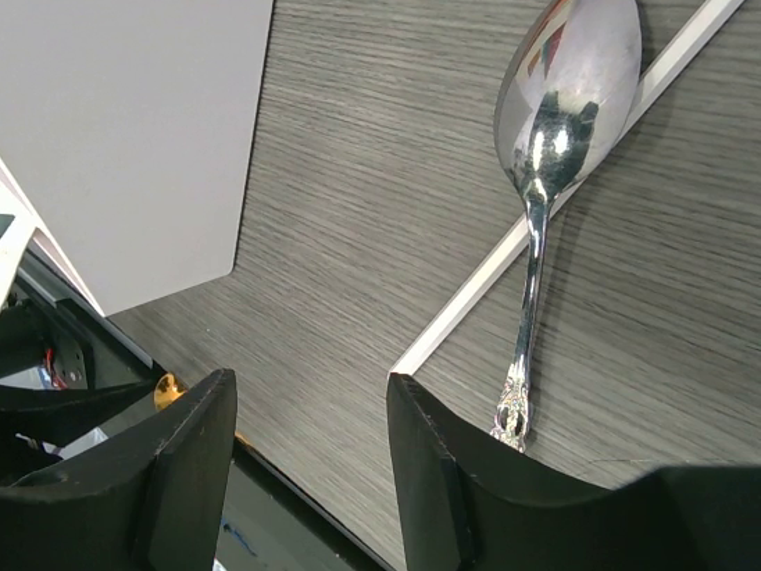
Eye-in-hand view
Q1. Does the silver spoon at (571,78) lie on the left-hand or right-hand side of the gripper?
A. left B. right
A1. B

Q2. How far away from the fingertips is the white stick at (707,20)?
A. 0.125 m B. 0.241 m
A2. A

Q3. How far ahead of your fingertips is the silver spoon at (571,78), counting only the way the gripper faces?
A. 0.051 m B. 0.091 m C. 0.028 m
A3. A

